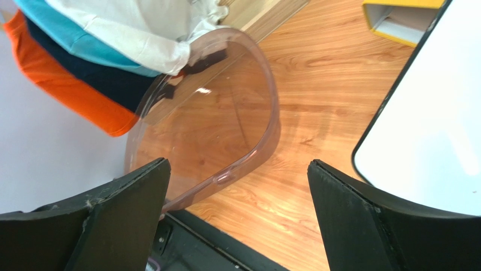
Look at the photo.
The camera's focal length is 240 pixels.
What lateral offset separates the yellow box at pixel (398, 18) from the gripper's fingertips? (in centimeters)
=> 25.5 cm to the right
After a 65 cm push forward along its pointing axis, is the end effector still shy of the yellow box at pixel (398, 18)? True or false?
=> false
